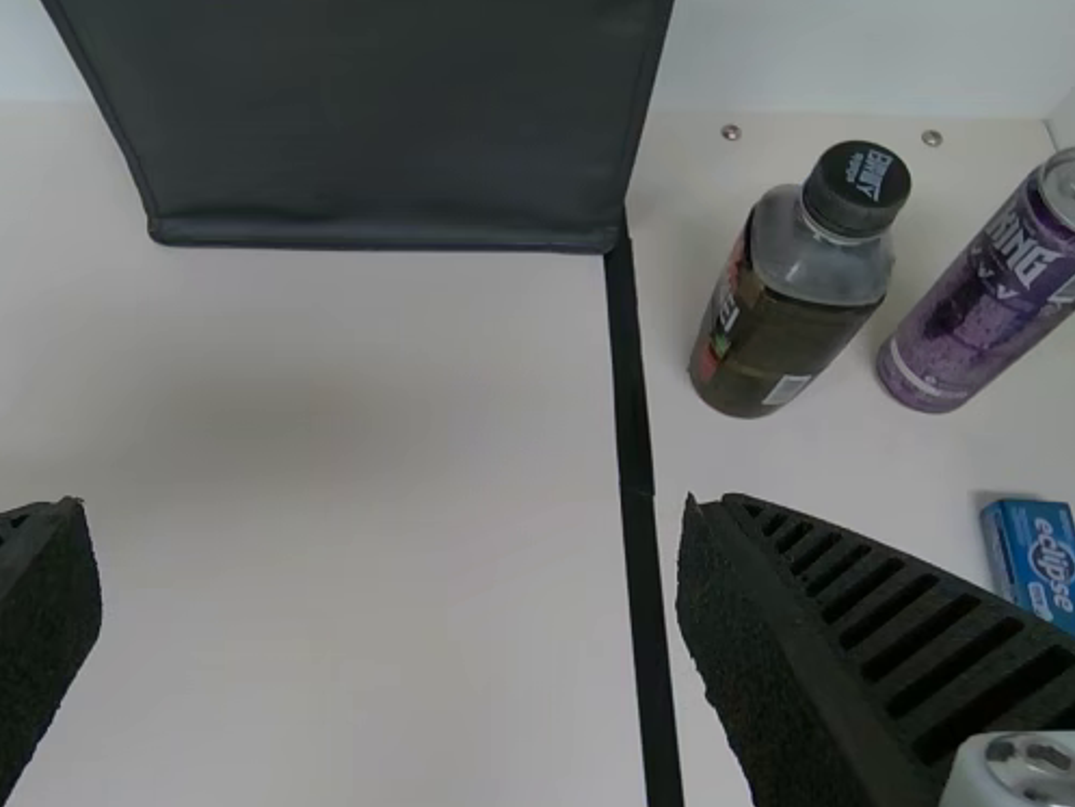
**Question:** If the robot grabbed at the view's centre and missed the bottle near [794, 284], on which side of the bottle near [794, 284] did that attempt land, left or right?
**Answer:** left

**Question:** To make space for a caption beside the black strip near [641, 531], away from the purple can near [1011, 284], should the image be padded on the left or right edge?
**Answer:** left

**Question:** Suppose a robot must pull the purple can near [1011, 284], not push it, so it lines up with the image centre. Which side of the purple can near [1011, 284] should the gripper hold, left or right?
**Answer:** left

